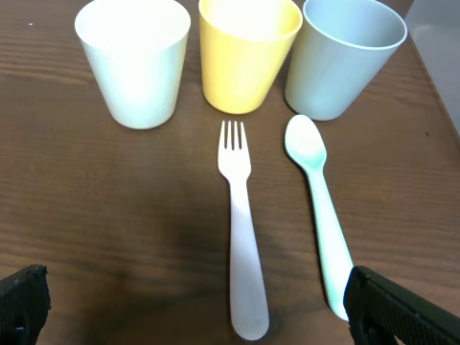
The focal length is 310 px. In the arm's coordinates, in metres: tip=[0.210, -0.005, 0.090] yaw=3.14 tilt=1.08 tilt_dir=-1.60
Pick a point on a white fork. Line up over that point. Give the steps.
White fork: at (246, 288)
Where the gripper would land: (179, 335)
Error right in the image ≈ 0.040 m
Error up in the image ≈ 0.026 m
Image right, in the arm's axes = (cos(yaw), sin(yaw)) = (cos(3.14), sin(3.14)) = (-1.000, 0.002)
Image up, in the arm's axes = (-sin(yaw), cos(yaw)) = (-0.002, -1.000)
Move = error right * image right + error up * image up = 0.040 * (-1.000, 0.002) + 0.026 * (-0.002, -1.000) = (-0.040, -0.026) m
New position = tip + move = (0.210, -0.005) + (-0.040, -0.026) = (0.170, -0.031) m
Length of the move = sqrt((-0.040)^2 + (-0.026)^2) = 0.048 m
Lined up already (within 0.02 m)? 0.048 >= 0.02, so no
